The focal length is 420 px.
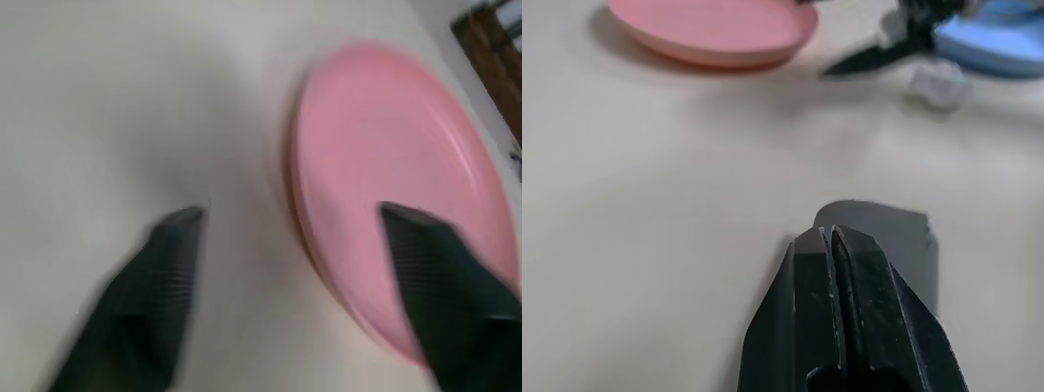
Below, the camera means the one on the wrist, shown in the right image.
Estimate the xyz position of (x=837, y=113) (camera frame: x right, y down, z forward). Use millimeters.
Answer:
(42, -64, 326)

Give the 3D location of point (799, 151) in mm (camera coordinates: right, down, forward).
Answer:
(11, -30, 285)

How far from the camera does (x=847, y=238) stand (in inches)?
3.18

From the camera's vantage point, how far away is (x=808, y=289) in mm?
67

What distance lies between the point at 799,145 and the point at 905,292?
22.7cm

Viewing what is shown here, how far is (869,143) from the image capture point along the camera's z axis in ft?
0.988

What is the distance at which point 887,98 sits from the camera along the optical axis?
348 millimetres

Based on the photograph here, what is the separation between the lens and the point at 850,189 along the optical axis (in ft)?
0.856

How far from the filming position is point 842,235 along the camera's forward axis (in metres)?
0.082

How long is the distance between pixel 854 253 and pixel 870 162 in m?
0.218

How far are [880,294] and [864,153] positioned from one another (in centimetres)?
23.5

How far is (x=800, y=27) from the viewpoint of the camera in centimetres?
39.5

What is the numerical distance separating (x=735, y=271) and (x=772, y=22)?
29.8 centimetres

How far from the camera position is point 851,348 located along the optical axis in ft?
0.198

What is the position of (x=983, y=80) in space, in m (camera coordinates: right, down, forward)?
(0.190, -0.110, 0.394)

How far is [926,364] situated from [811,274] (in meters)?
0.022

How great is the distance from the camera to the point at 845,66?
301 millimetres
